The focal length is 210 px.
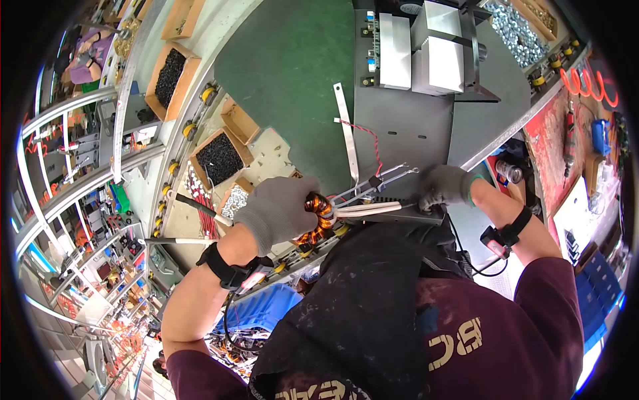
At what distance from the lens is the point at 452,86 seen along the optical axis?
190 mm

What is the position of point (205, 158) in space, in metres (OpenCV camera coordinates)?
(-0.411, -0.158, 0.602)

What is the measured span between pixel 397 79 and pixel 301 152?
0.865 ft

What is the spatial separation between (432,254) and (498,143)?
321 millimetres

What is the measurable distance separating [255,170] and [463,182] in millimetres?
549

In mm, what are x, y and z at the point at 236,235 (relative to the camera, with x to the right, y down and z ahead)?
(-102, 36, 219)

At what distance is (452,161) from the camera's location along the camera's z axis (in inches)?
14.33

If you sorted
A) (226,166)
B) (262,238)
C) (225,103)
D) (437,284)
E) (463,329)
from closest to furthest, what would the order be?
(463,329) < (437,284) < (262,238) < (225,103) < (226,166)

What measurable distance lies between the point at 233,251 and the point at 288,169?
389 millimetres

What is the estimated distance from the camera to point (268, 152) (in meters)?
0.569

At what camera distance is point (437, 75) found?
19.0 centimetres

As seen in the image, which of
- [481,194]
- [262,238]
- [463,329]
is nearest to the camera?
[463,329]

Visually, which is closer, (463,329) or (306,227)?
(463,329)

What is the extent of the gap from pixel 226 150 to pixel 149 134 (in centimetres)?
33.7

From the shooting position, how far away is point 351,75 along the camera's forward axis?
0.345 metres

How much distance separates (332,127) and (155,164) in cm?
74.2

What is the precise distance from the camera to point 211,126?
56.1 centimetres

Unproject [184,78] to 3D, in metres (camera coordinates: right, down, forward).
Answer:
(-0.393, -0.351, 0.388)

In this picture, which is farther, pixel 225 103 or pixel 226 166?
pixel 226 166

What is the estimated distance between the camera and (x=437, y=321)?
136 millimetres

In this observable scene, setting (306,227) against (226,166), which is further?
(226,166)

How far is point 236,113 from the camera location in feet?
1.723

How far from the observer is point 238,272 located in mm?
219
